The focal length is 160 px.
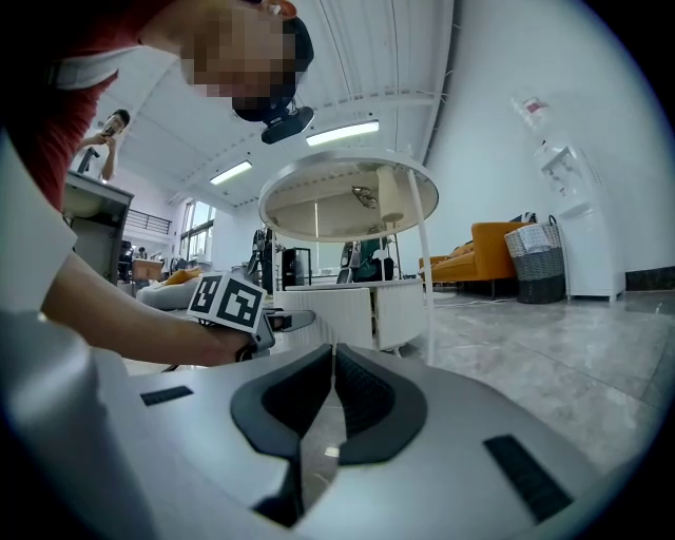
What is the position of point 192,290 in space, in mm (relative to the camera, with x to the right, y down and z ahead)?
(-1463, 249, 1290)

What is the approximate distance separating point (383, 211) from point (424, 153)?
3432 mm

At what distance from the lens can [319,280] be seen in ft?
12.752

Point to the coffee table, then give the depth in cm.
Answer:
(347,307), 29.7 cm

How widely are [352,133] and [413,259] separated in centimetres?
271.9

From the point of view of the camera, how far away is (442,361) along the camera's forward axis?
295 millimetres

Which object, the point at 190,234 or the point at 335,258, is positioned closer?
the point at 335,258

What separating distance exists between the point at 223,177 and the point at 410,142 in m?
3.977

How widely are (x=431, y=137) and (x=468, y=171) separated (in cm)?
143.1

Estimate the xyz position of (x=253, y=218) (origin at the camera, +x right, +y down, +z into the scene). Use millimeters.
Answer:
(-2518, -1439, 4438)

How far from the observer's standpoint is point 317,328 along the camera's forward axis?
310 millimetres

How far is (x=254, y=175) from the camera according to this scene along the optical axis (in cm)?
332.6

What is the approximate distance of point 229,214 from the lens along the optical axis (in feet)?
15.090

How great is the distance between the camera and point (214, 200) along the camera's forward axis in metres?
3.822

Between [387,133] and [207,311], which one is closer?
[207,311]

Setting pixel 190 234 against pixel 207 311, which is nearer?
pixel 207 311

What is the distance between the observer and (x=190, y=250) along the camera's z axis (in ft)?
16.419

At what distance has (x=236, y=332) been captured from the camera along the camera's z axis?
0.601 ft
